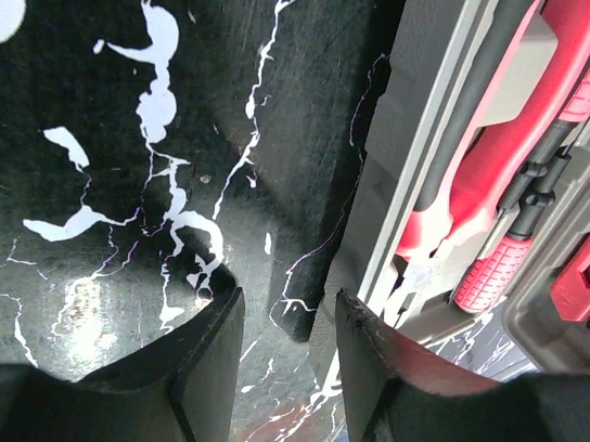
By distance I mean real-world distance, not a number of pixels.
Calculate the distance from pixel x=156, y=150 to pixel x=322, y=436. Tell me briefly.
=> Somewhere around 29 cm.
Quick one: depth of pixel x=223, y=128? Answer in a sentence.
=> Pixel x=223, y=128 sits about 11 cm away.
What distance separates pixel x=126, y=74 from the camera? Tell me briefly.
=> Around 9 cm.
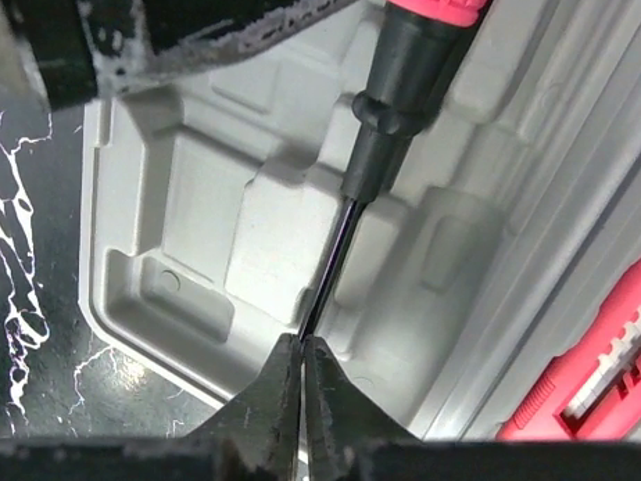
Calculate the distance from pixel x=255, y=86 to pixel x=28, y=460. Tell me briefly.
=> Somewhere around 13 cm.
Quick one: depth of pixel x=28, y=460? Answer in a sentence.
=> Pixel x=28, y=460 sits about 3 cm away.
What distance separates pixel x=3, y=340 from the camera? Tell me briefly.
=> Around 27 cm.
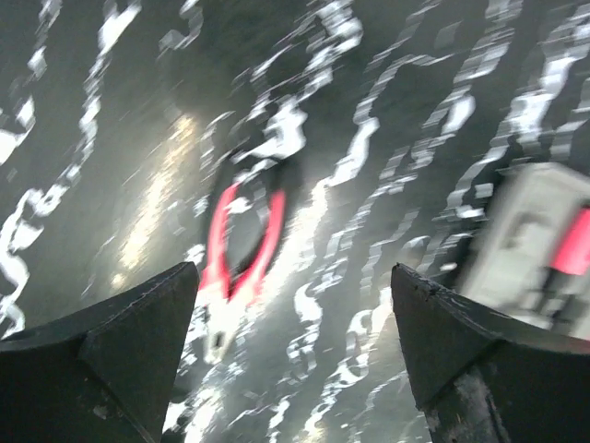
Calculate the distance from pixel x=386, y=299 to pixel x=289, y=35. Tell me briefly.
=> Somewhere around 21 cm.
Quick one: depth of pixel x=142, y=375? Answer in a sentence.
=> Pixel x=142, y=375 sits about 10 cm away.
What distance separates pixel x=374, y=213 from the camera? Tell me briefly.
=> Around 28 cm.
